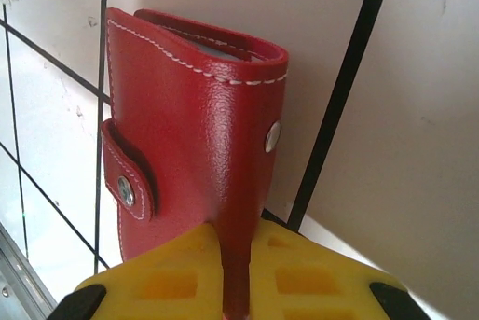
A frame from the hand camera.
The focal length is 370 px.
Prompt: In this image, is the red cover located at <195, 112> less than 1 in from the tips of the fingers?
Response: No

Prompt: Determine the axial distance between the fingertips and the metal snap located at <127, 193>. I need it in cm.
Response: Estimated 2.2 cm.

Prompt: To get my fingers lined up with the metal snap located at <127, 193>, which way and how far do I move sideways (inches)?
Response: 1.3 in left or so.

